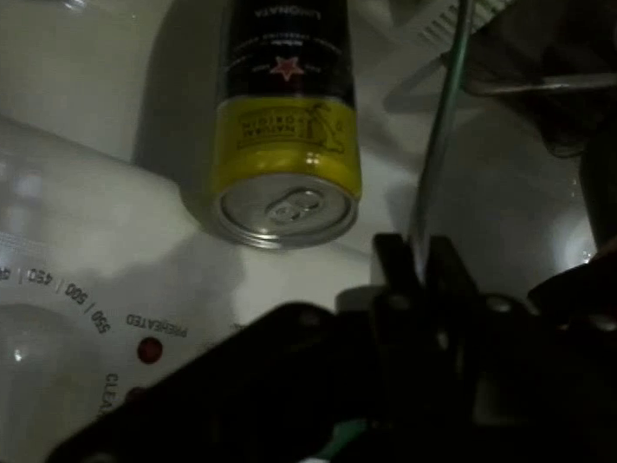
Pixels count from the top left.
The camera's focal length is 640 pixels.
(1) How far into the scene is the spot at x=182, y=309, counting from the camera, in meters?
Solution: 0.238
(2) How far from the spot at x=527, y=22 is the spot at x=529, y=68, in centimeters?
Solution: 3.1
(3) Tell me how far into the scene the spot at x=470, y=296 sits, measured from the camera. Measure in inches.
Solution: 5.4
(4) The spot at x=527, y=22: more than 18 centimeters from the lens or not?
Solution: yep
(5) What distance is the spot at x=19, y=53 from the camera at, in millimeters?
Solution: 277
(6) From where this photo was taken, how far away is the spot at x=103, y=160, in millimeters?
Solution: 233
